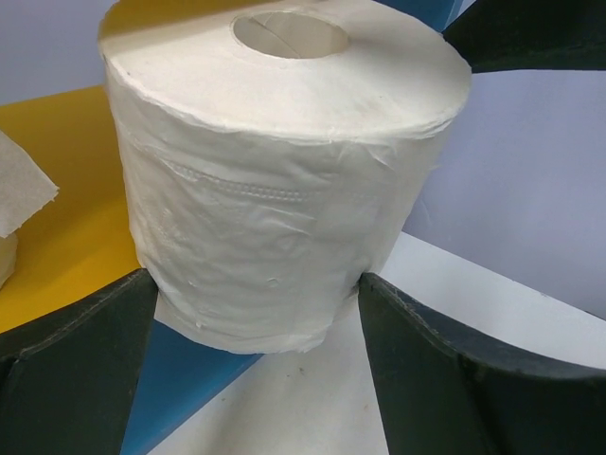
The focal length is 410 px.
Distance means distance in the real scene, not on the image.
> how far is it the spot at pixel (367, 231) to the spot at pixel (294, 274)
approx. 1.0 in
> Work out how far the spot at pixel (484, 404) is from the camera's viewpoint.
approx. 2.5 in
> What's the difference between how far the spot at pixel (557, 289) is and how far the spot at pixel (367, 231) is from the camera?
approx. 13.9 in
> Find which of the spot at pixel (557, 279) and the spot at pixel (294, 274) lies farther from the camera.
the spot at pixel (557, 279)
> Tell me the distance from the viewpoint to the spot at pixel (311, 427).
approx. 11.0 in
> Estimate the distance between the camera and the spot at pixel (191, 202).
approx. 4.1 in
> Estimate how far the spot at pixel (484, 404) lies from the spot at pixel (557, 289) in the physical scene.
approx. 19.1 in
